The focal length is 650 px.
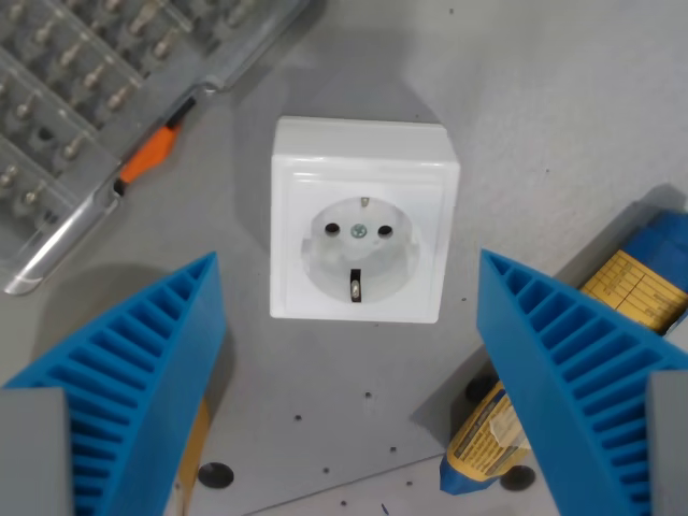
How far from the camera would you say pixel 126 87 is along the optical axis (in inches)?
8.81

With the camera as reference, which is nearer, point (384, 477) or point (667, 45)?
point (667, 45)

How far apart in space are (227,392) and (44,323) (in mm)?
85

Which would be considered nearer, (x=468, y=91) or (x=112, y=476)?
(x=112, y=476)

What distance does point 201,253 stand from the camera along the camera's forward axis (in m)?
0.27

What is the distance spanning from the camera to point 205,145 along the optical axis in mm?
251

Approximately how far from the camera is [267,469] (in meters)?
0.33

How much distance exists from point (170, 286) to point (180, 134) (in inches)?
5.21

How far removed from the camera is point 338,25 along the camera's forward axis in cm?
23.2

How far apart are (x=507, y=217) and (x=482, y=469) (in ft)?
0.37

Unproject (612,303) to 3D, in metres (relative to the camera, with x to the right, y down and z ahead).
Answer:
(0.107, 0.016, 0.265)

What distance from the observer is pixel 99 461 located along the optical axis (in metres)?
0.09

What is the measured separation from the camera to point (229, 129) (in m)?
0.25

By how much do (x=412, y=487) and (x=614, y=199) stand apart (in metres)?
0.17

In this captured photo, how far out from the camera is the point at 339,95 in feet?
0.80

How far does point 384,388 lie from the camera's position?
1.007ft

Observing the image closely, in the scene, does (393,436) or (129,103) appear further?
(393,436)

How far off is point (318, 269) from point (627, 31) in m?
0.14

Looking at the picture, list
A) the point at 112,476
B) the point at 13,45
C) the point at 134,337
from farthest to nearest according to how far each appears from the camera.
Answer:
the point at 13,45 > the point at 134,337 > the point at 112,476

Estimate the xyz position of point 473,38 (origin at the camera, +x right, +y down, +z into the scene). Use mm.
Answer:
(45, -82, 236)

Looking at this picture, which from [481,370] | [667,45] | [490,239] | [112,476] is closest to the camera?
[112,476]

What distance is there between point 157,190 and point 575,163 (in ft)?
0.55

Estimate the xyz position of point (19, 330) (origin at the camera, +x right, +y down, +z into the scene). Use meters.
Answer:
(-0.143, 0.029, 0.286)
